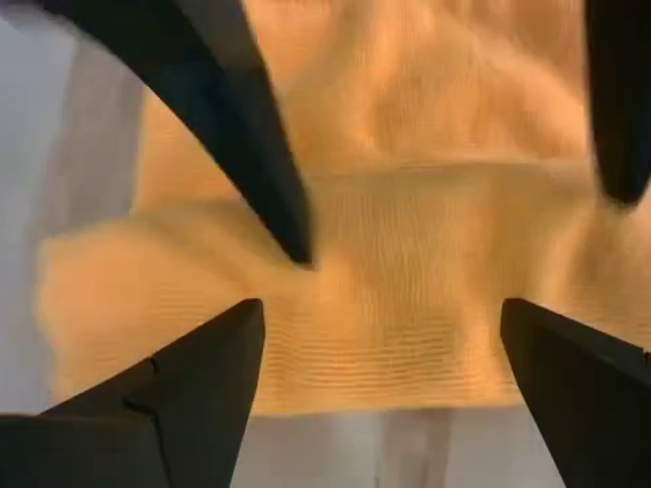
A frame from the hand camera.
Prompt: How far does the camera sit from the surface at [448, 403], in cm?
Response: about 11.4 centimeters

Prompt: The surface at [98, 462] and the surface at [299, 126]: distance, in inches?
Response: about 5.0 inches

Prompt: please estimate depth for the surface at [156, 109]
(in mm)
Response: about 170 millimeters

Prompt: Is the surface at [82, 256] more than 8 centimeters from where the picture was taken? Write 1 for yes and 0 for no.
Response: 1

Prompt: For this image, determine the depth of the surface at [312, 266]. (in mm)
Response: about 117 millimeters

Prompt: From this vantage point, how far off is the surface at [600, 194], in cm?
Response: about 10.8 centimeters

